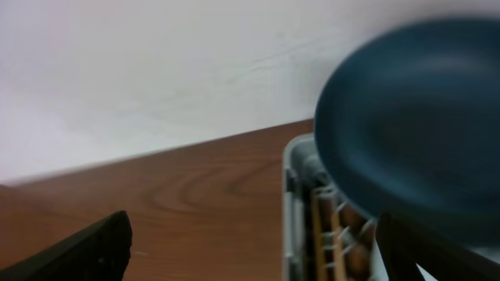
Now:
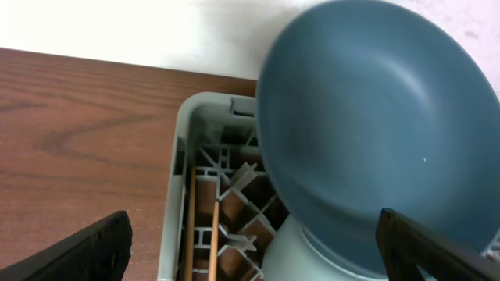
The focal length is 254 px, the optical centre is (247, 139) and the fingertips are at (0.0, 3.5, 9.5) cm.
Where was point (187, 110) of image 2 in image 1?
[288, 150]
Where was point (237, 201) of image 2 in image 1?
[353, 211]
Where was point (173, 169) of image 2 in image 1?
[285, 189]
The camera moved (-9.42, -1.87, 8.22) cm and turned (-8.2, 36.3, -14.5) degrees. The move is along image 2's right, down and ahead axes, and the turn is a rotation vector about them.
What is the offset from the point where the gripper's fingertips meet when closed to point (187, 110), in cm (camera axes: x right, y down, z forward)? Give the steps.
Match in image 1: (288, 150)
Lens distortion: small
With the camera's turn undone = (288, 150) rotated by (8.2, -36.3, 14.5) degrees = (119, 100)
Shift in x = 119 - 187 = -68 px
Pixels from centre = 119 - 247 = -128 px
Depth = (focal length * move right - pixels from centre * move ahead) / shift = (254 * (-9.42) - (-128) * 8.22) / (-68) = (-2392.68 - (-1052.16)) / (-68) = -1340.52 / (-68) = 19.7 cm
Right of the camera = (x - centre x) * depth / focal length = (187 - 247) * 19.7 / 254 = -4.7 cm
Down from the camera = (y - centre y) * depth / focal length = (110 - 139) * 19.7 / 254 = -2.2 cm
Offset = (right, down, depth) - fingertips = (-4.7, -2.2, 19.7) - (0.0, 3.5, 9.5) = (-4.7, -5.7, 10.2) cm
Is that point where the fingertips would close? no
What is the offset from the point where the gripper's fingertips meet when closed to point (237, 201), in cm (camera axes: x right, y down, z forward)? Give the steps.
Match in image 1: (353, 211)
Lens distortion: small
With the camera's turn undone = (353, 211) rotated by (8.2, -36.3, 14.5) degrees = (170, 173)
Shift in x = 170 - 237 = -67 px
Pixels from centre = 170 - 247 = -77 px
Depth = (focal length * move right - pixels from centre * move ahead) / shift = (254 * (-9.42) - (-77) * 8.22) / (-67) = (-2392.68 - (-632.94)) / (-67) = -1759.74 / (-67) = 26.3 cm
Right of the camera = (x - centre x) * depth / focal length = (237 - 247) * 26.3 / 254 = -1.0 cm
Down from the camera = (y - centre y) * depth / focal length = (201 - 139) * 26.3 / 254 = 6.4 cm
Offset = (right, down, depth) - fingertips = (-1.0, 6.4, 26.3) - (0.0, 3.5, 9.5) = (-1.0, 2.9, 16.8) cm
Is that point where the fingertips would close? no
